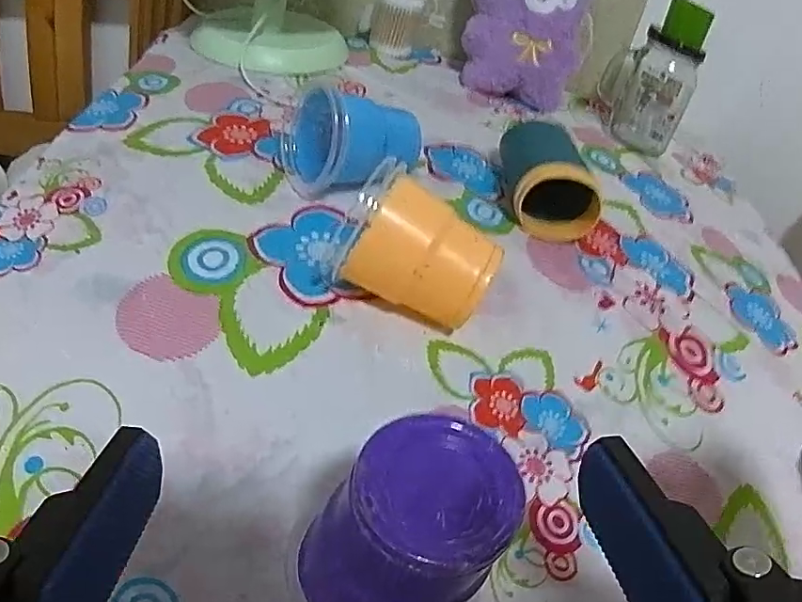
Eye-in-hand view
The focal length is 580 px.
Input: Of the blue cup located at column 337, row 143 and the purple cup located at column 431, row 504, is the purple cup located at column 431, row 504 the one that isn't nearer the camera?
Output: no
Input: Cropping slivers off the image's upper edge, which object is lost sooner, the orange cup located at column 404, row 245 or the purple cup located at column 431, row 504?
Output: the orange cup
Input: If the items were listed from top to bottom as they appear in the image, would the blue cup located at column 337, row 143 come before the purple cup located at column 431, row 504?
Output: yes
Input: If you crop this photo a little at a time from the bottom edge, which of the blue cup located at column 337, row 143 or the orange cup located at column 404, row 245 gets cut off first?
Output: the orange cup
